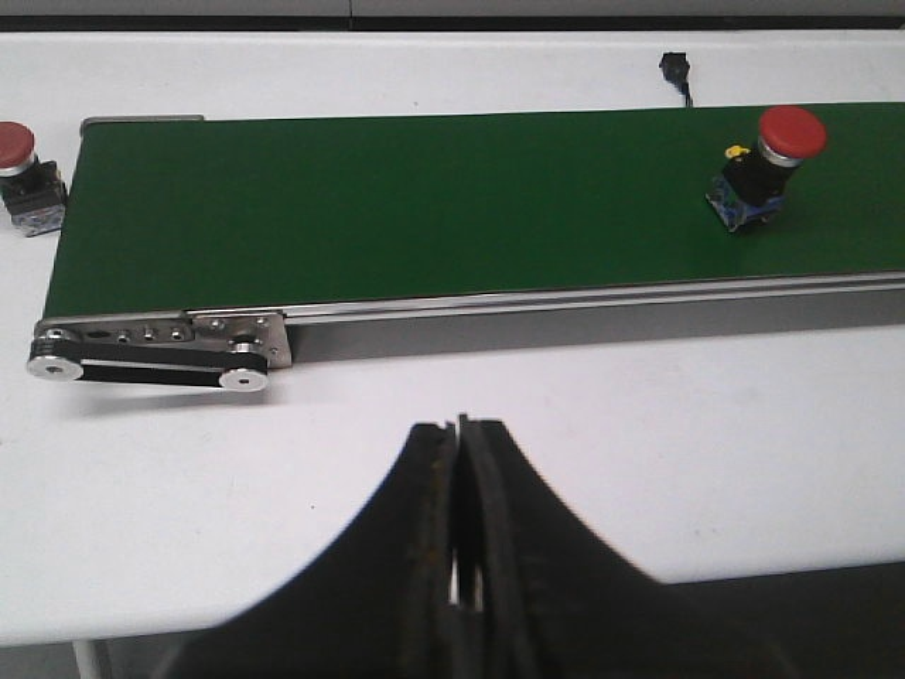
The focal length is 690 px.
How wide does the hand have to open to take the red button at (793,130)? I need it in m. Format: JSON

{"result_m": 0.036}

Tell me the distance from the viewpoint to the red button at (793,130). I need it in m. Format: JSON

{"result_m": 0.388}

